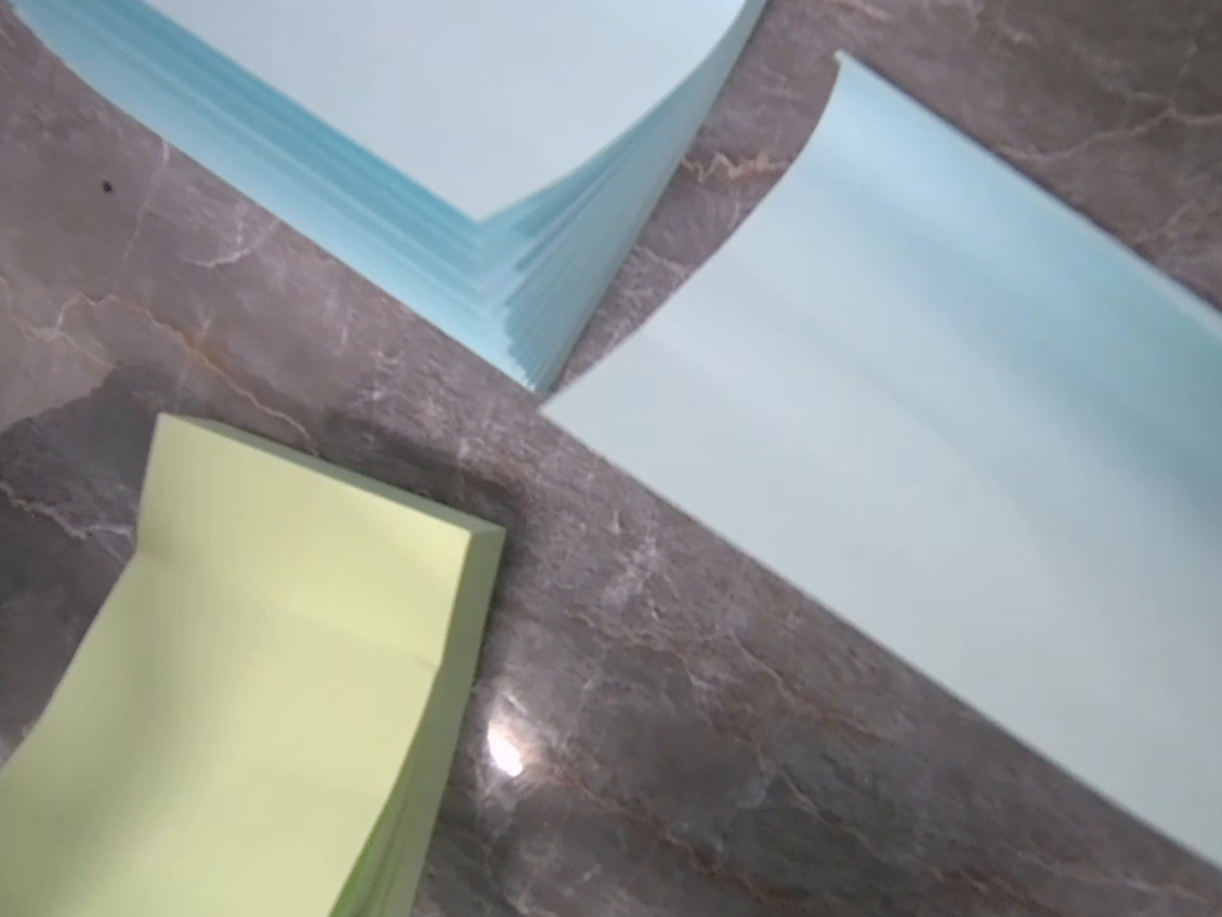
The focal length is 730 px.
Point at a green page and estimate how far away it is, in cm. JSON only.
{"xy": [210, 806], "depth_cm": 9.7}
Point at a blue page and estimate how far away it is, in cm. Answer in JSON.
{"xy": [946, 408], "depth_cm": 9.8}
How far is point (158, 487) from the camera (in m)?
0.10
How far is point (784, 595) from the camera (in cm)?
10.3
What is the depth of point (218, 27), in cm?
9.2
